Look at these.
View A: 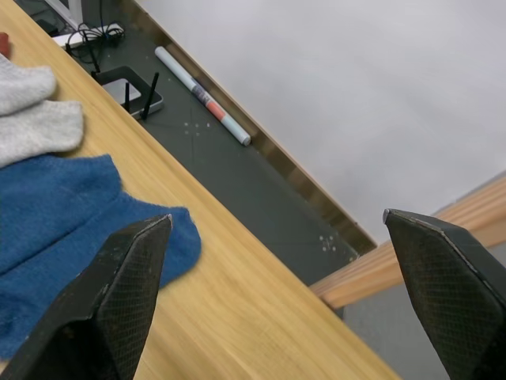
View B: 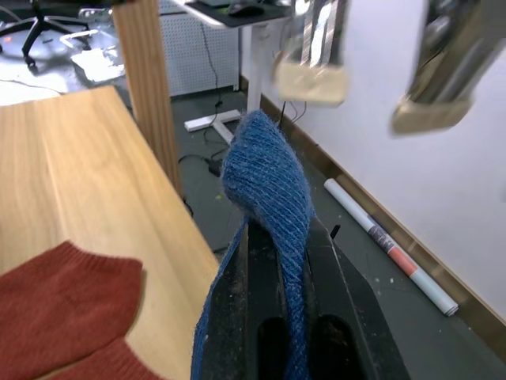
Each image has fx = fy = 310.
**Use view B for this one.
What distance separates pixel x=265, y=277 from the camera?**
63 mm, roughly.

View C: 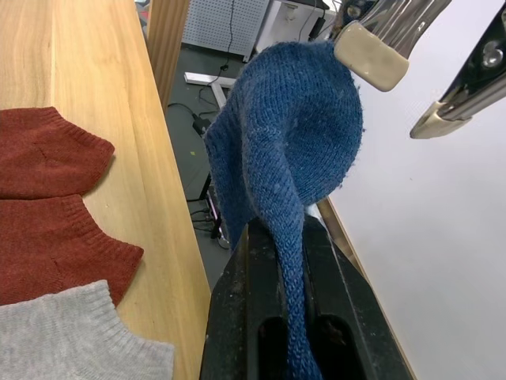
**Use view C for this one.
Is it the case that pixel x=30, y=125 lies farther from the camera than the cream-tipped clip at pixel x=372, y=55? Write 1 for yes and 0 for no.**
1

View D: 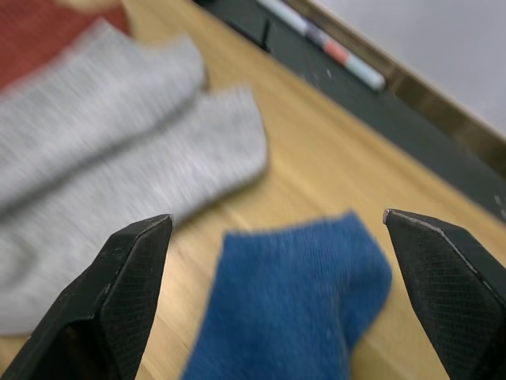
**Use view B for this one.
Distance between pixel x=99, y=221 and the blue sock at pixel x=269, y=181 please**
258 mm

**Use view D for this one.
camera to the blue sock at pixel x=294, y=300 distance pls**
153 mm from the camera.

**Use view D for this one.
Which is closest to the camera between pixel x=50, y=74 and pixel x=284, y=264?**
Pixel x=284, y=264 sits closer.

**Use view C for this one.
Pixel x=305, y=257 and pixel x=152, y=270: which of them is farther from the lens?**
Pixel x=152, y=270 is farther.

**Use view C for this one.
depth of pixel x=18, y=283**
It's 185 mm away.

